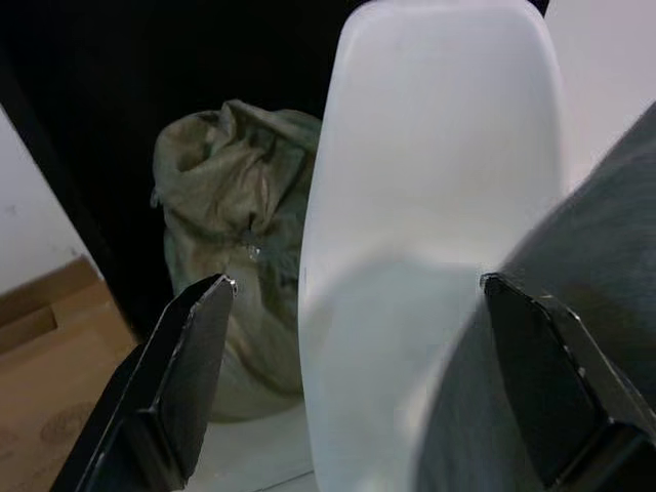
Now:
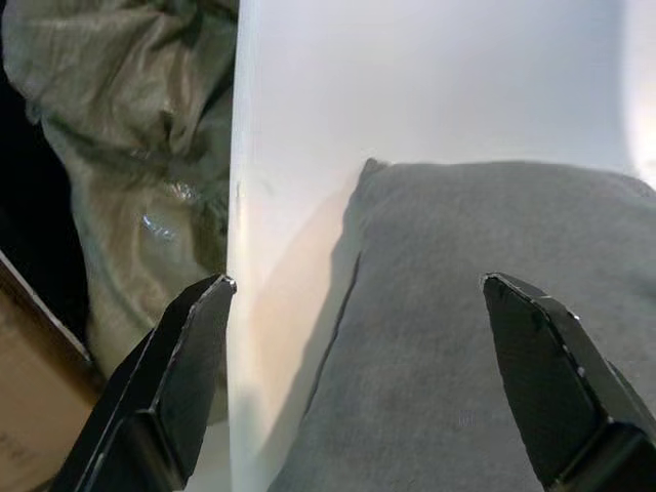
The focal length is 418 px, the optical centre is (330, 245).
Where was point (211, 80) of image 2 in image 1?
[283, 187]
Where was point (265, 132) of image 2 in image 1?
[325, 236]
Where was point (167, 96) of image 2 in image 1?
[255, 202]
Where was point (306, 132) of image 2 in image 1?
[349, 234]
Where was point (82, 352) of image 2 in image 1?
hidden
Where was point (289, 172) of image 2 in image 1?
[337, 258]
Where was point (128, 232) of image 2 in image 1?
hidden
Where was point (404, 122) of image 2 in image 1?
[411, 225]
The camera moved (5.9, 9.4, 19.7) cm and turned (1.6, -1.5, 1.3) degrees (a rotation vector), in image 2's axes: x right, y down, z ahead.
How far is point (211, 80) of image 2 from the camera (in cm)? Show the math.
Same point in image 1: (283, 187)
Lens distortion: small
Corrected for the turn = (283, 187) rotated by (-1.6, 1.5, -1.3) degrees = (293, 200)
Parallax in y = 200 - 80 = 120 px
Pixels from centre = 200 - 245 = -45 px
Depth = (focal length × move down - pixels from centre × move ahead) / parallax = (418 × 9.4 - (-45) × 19.7) / 120 = (3929.2 - (-886.5)) / 120 = 4815.7 / 120 = 40.1 cm
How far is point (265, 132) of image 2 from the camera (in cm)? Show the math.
Same point in image 1: (325, 236)
Lens distortion: small
Corrected for the turn = (325, 236) rotated by (-1.6, 1.5, -1.3) degrees = (336, 248)
Parallax in y = 248 - 132 = 116 px
Pixels from centre = 248 - 245 = 3 px
Depth = (focal length × move down - pixels from centre × move ahead) / parallax = (418 × 9.4 - 3 × 19.7) / 116 = (3929.2 - 59.1) / 116 = 3870.1 / 116 = 33.4 cm
